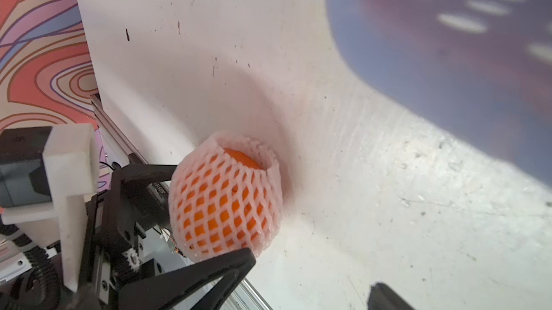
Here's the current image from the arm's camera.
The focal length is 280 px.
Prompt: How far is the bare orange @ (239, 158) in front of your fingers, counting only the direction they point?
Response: That'd be 11.6 cm.

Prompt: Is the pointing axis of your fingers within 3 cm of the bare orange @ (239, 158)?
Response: yes

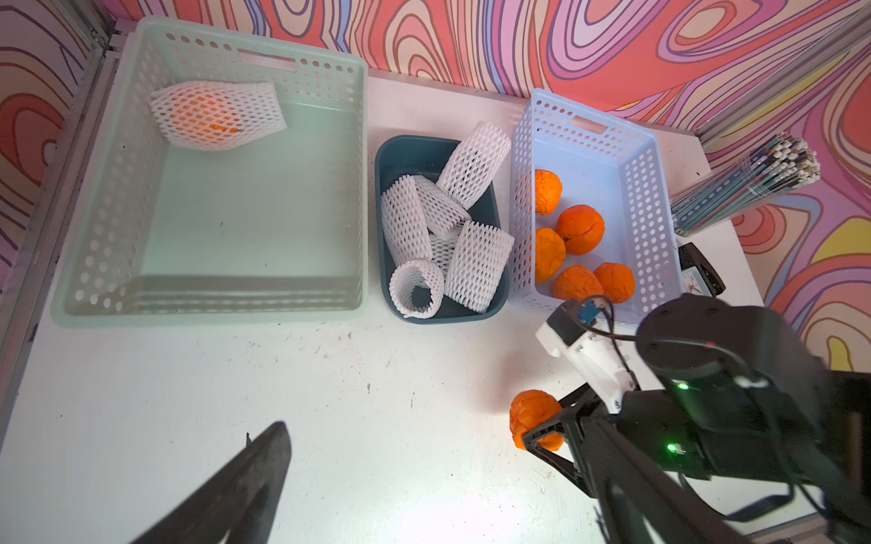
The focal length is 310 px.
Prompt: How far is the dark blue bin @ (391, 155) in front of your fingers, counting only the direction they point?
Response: That'd be 38.3 cm.

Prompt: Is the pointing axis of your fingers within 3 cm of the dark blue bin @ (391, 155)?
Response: no

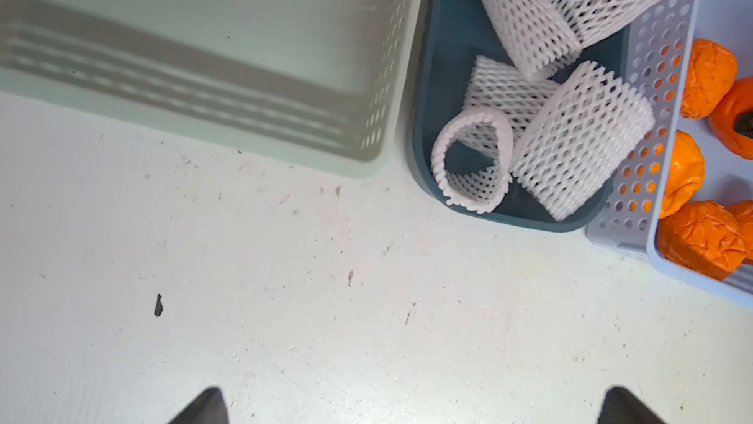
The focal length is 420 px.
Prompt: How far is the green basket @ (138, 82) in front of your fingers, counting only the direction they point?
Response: That'd be 22.2 cm.

